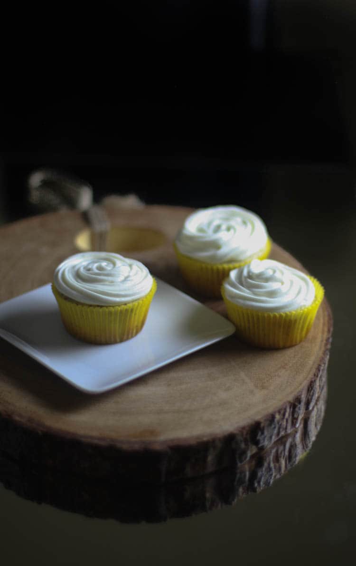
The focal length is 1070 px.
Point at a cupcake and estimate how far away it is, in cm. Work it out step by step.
Location: (103, 296)
Opposite edges: (53, 283), (149, 307)
Size in the image = sqrt((149 - 53)^2 + (307 - 283)^2) = 99 px
Physical size: about 6.8 cm
Distance = focal length * physical size / size in the image = 1070 * 6.8 / 99 = 73.5 cm
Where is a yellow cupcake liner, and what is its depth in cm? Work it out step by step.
Location: (104, 319)
Opposite edges: (62, 319), (145, 317)
Size in the image = sqrt((145 - 62)^2 + (319 - 317)^2) = 83 px
Physical size: about 5.8 cm
Distance = focal length * physical size / size in the image = 1070 * 5.8 / 83 = 74.8 cm
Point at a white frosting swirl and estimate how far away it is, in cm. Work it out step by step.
Location: (102, 278)
Opposite edges: (55, 276), (152, 282)
Size in the image = sqrt((152 - 55)^2 + (282 - 276)^2) = 97 px
Physical size: about 6.7 cm
Distance = focal length * physical size / size in the image = 1070 * 6.7 / 97 = 73.9 cm
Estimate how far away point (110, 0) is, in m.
1.105
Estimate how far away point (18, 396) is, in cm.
70.2
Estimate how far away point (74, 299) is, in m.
0.734
